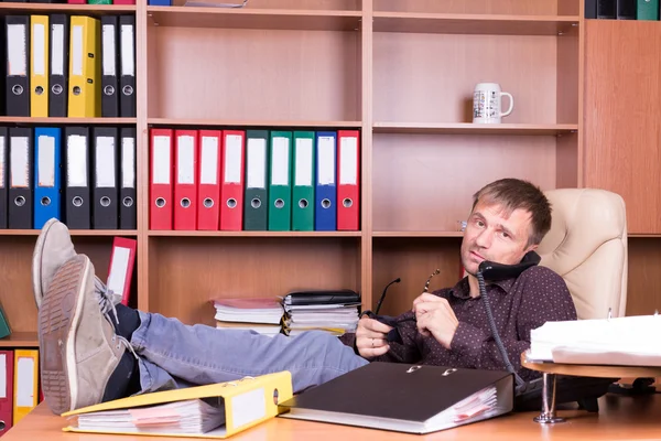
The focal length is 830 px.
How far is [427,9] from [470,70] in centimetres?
28

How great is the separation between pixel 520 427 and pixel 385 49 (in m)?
2.15

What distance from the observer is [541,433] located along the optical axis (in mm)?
1106

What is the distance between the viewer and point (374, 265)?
10.1 ft

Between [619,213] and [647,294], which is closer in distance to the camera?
[619,213]

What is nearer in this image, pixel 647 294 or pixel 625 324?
pixel 625 324

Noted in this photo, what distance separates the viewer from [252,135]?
9.21ft

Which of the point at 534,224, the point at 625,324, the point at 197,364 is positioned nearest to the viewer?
the point at 625,324

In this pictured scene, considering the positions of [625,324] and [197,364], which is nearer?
[625,324]

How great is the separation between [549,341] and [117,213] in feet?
6.43

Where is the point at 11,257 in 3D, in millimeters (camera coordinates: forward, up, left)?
(3037, -135, 1166)

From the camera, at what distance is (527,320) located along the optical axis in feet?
5.87

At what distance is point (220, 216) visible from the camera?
111 inches

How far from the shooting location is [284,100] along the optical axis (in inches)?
121

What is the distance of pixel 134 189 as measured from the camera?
278 cm

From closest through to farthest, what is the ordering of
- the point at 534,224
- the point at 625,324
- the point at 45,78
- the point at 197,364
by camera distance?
the point at 625,324
the point at 197,364
the point at 534,224
the point at 45,78

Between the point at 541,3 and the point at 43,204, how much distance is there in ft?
6.40

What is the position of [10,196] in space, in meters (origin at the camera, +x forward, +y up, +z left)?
(2.77, 0.08, 1.07)

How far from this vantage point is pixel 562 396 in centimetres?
121

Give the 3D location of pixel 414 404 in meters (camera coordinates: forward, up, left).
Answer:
(1.13, -0.25, -0.11)

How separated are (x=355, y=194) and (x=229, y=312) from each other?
59cm

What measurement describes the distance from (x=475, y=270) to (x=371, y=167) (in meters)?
0.97

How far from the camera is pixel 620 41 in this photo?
9.46 ft
